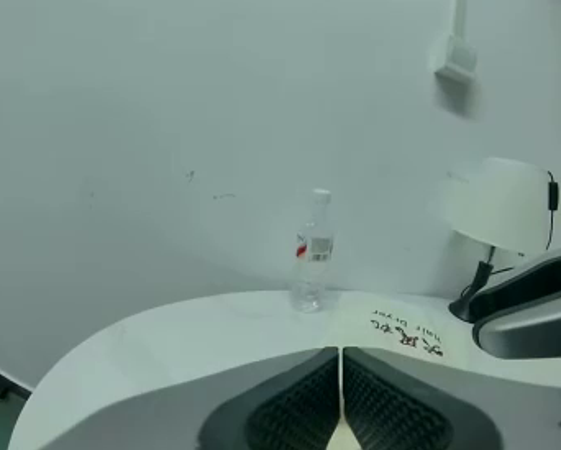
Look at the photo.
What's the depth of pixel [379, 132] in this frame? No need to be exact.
approximately 48 centimetres
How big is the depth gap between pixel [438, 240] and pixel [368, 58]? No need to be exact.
approximately 8 centimetres
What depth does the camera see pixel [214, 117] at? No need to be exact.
approximately 49 centimetres
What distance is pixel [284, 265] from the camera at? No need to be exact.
approximately 55 centimetres
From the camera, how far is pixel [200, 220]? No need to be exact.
approximately 54 centimetres
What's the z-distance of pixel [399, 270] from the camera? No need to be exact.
approximately 54 centimetres
